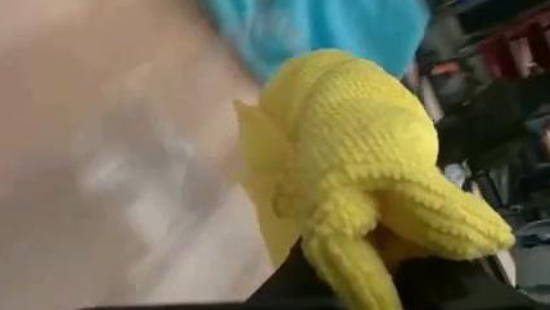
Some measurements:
### does the spot at pixel [515, 107] exceed 0.9 meters in distance from the camera
(yes/no)
No.

### Estimate depth: the spot at pixel [514, 292].
0.060 meters.

### I want to know how far the spot at pixel [168, 259] is from the camera.
0.244 meters.

